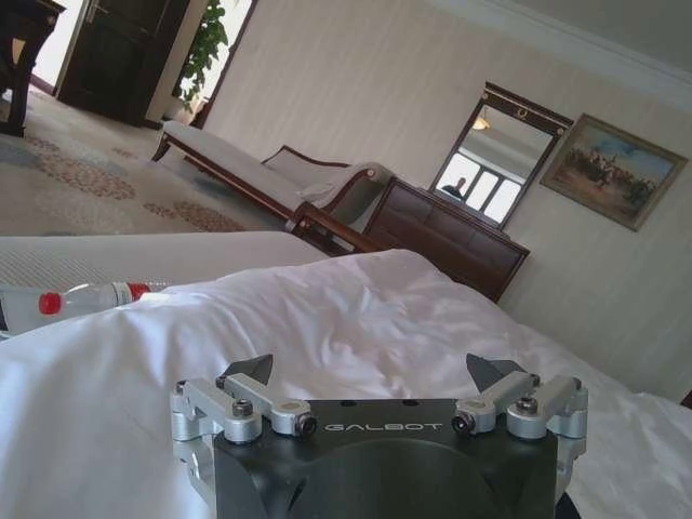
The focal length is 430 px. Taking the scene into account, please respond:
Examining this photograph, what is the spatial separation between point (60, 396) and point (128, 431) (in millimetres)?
49

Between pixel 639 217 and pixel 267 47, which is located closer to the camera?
pixel 639 217

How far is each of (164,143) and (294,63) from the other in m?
1.342

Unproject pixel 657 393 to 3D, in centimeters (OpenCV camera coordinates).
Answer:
(231.8, 96.3, 315.9)

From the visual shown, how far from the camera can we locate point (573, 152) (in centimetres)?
320.0

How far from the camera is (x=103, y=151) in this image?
9.938 feet

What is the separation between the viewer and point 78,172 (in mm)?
2434

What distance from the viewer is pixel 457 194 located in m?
3.457

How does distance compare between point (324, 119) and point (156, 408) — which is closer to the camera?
point (156, 408)

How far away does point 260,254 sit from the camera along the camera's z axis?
1.361 metres

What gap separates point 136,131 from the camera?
13.668 ft

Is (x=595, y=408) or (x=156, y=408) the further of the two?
(x=595, y=408)

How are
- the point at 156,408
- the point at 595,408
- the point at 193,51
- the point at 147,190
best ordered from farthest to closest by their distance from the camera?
the point at 193,51 > the point at 147,190 > the point at 595,408 > the point at 156,408

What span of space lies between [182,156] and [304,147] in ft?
4.133

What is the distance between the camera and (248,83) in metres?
3.952

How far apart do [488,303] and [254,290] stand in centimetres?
115.9

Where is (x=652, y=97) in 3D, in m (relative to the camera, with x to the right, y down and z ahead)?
(2.180, -1.189, 3.027)

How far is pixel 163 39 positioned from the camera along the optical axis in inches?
163.15

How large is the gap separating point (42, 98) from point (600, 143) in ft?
14.449

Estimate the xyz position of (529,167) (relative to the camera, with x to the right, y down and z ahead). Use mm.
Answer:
(1400, -749, 3278)

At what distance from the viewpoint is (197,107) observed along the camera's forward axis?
16.715 ft

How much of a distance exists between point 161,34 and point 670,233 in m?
4.704

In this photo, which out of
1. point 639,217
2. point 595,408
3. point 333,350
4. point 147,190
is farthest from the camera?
point 639,217
